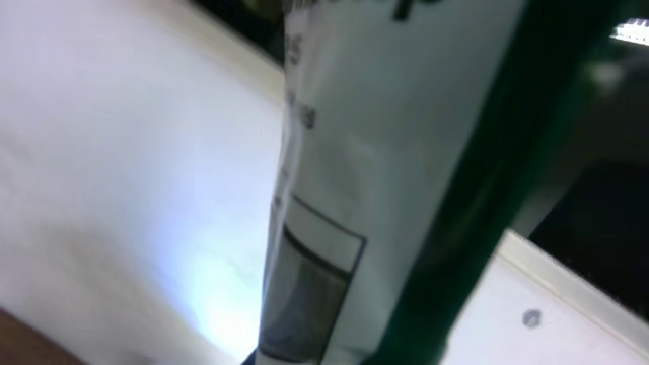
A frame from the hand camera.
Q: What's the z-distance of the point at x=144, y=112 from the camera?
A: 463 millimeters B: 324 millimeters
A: B: 324 millimeters
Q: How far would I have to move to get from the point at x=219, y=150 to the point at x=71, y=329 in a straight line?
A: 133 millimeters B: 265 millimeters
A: B: 265 millimeters
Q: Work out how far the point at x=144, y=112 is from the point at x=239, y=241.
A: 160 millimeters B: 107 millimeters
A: A: 160 millimeters
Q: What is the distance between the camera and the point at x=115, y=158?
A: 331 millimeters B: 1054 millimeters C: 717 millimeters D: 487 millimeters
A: A: 331 millimeters
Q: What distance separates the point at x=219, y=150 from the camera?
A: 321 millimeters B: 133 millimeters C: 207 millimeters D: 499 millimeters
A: A: 321 millimeters
